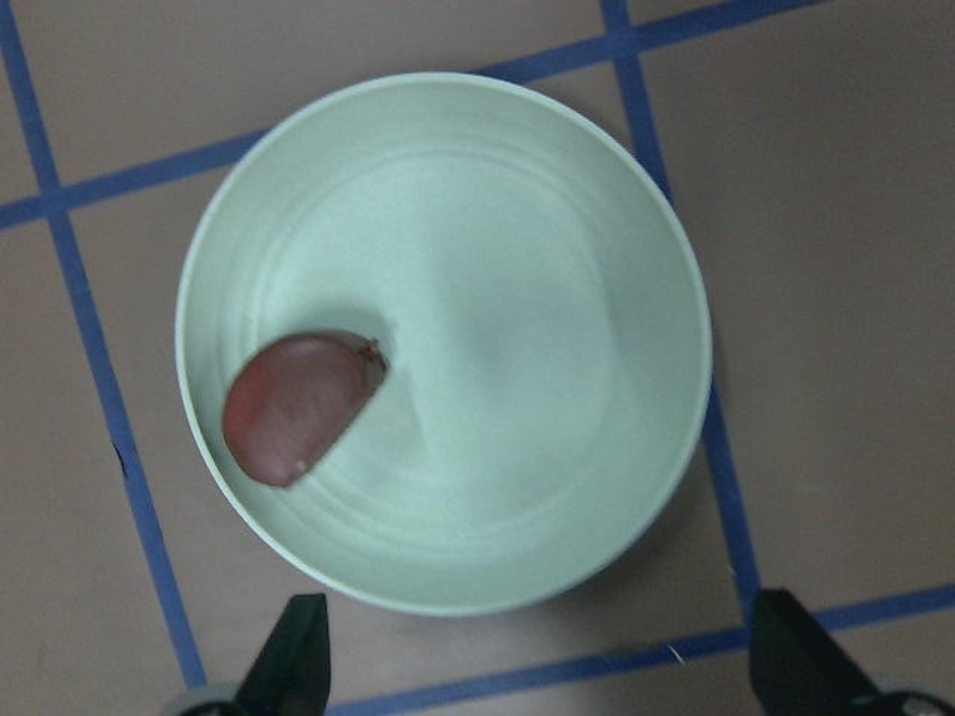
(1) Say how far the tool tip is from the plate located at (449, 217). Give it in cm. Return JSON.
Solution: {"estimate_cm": 16}
